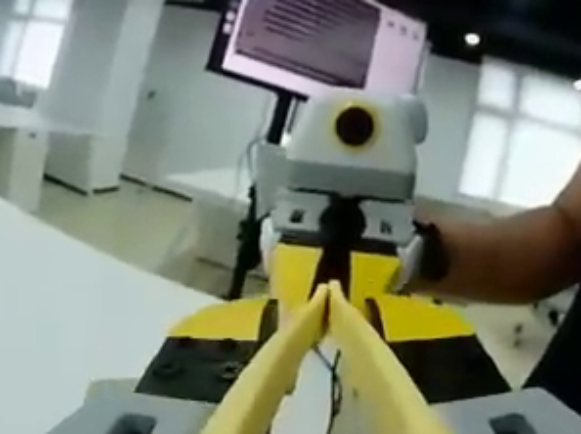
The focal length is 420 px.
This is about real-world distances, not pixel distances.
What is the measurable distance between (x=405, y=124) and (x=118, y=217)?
385.6cm

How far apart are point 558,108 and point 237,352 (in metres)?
5.504

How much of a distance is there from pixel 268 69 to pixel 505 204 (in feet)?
14.347

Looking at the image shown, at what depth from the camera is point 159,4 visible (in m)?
4.214

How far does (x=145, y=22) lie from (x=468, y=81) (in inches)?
153.56

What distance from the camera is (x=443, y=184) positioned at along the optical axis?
459.7 centimetres

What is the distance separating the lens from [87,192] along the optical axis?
13.265 feet

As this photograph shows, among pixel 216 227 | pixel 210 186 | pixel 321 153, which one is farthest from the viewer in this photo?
pixel 216 227

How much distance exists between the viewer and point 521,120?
438.7cm

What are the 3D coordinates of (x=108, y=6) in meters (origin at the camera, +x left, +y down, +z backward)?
(2.048, -2.167, -3.769)

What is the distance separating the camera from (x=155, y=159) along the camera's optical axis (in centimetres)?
493.0

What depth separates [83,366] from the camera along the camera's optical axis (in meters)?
0.572

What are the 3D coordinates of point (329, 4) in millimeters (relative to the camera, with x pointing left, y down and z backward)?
(-100, -550, -974)

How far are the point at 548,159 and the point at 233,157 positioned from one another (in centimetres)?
385.8

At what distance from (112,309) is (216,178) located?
2.118m

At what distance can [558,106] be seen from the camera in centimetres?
426.1

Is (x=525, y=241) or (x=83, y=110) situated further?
(x=83, y=110)

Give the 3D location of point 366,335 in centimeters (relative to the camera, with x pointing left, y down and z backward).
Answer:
(-1.7, 2.8, -9.3)

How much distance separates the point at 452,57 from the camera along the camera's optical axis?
4.428 meters

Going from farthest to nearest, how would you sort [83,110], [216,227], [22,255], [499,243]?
[83,110] → [216,227] → [22,255] → [499,243]

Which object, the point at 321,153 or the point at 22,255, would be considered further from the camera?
the point at 22,255

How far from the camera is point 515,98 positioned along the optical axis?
4.366 meters

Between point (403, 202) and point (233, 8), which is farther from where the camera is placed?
point (233, 8)
